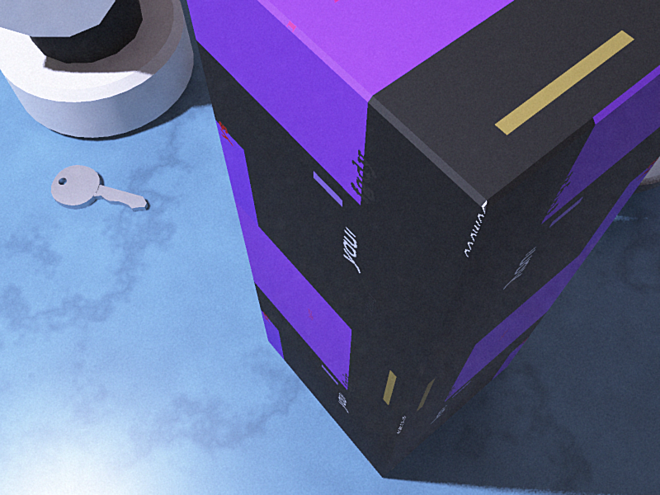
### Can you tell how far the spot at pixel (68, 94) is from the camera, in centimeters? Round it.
Its depth is about 32 cm.

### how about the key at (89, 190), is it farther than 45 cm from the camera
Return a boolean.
false

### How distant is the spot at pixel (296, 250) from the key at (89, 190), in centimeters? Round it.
Roughly 19 cm in a straight line.

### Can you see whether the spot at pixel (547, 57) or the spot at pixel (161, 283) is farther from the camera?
The spot at pixel (161, 283), it's more distant.

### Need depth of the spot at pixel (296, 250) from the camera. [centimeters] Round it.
Roughly 17 cm from the viewpoint.

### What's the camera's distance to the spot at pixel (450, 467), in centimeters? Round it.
The camera is 27 cm from the spot at pixel (450, 467).

